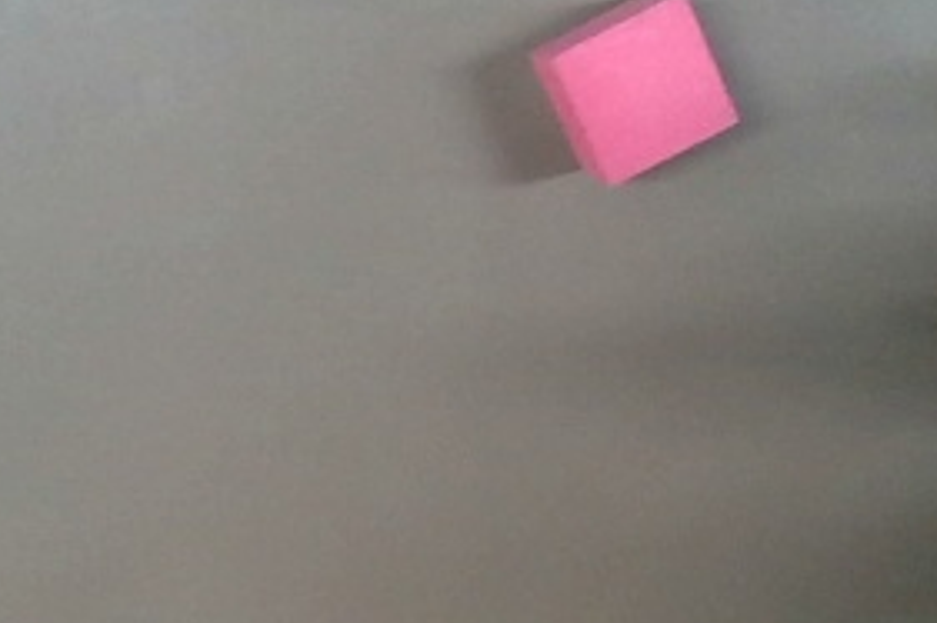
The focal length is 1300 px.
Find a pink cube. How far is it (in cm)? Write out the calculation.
Position in the image: (635, 84)
Edge pixels: (564, 122), (707, 51)
Size in the image = sqrt((707 - 564)^2 + (122 - 51)^2) = 160 px
Real size: about 6.5 cm
Depth = focal length * real size / size in the image = 1300 * 6.5 / 160 = 52.8 cm
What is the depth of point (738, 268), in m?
0.606
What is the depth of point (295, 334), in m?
0.607
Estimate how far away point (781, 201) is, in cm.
59.9
